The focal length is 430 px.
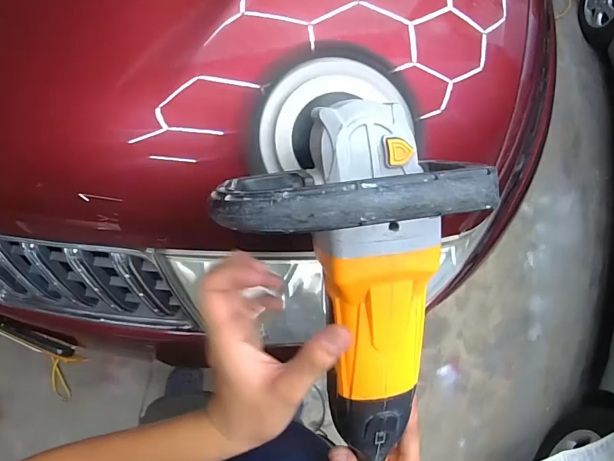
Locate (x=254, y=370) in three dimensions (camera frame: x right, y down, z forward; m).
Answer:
(-0.035, 0.099, 0.290)

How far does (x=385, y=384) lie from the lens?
1.058 feet

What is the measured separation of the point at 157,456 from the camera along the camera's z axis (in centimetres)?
28.4

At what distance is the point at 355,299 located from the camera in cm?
30.0

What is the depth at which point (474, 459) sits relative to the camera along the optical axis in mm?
1403

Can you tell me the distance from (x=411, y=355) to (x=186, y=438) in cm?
19.1

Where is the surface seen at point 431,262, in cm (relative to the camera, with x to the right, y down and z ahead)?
(9.0, 2.0, 29.7)

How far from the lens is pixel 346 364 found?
323 mm

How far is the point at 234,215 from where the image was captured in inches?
9.02

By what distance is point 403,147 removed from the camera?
287 mm

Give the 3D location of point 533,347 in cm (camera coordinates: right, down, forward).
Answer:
(100.5, 44.0, 161.2)

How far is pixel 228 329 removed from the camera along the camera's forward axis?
297 mm

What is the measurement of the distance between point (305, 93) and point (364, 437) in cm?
29.8

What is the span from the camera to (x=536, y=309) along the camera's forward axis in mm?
1646
